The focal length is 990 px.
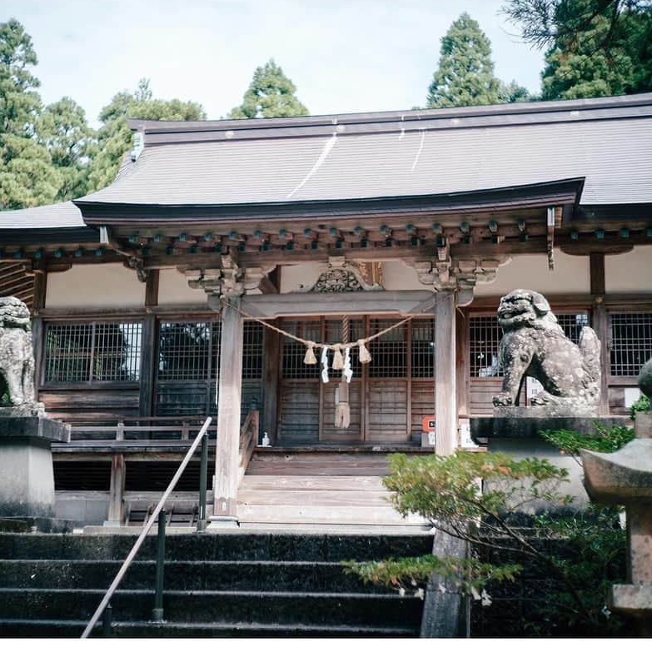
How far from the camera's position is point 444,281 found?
9.08m

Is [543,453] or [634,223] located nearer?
[543,453]

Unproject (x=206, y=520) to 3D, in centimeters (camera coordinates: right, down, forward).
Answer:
(-107, 175, 890)

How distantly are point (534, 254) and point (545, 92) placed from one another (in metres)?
11.3

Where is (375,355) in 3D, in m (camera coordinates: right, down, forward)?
(0.53, 0.33, 10.81)

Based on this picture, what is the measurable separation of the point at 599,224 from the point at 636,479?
17.7 ft

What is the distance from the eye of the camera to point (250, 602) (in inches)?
225

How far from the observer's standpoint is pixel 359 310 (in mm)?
9369

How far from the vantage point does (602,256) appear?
9.85 meters

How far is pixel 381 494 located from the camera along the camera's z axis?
930 centimetres

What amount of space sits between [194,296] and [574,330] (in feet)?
13.1

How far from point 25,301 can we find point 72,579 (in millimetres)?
6408

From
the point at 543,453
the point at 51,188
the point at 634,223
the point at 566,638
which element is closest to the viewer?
the point at 566,638

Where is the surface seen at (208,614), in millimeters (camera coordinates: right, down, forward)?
(-686, 1682, 5765)

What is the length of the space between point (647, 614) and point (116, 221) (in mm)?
5904

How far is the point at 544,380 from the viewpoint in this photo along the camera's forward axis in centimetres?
679

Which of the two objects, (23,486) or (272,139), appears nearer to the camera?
(23,486)

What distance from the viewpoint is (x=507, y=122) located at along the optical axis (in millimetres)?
11797

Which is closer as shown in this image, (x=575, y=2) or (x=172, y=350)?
(x=575, y=2)

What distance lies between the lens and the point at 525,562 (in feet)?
18.2

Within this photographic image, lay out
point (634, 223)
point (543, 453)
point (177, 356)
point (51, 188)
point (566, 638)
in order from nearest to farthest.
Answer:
point (566, 638) → point (543, 453) → point (634, 223) → point (177, 356) → point (51, 188)

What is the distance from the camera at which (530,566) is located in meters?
5.53

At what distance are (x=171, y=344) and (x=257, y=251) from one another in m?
1.98
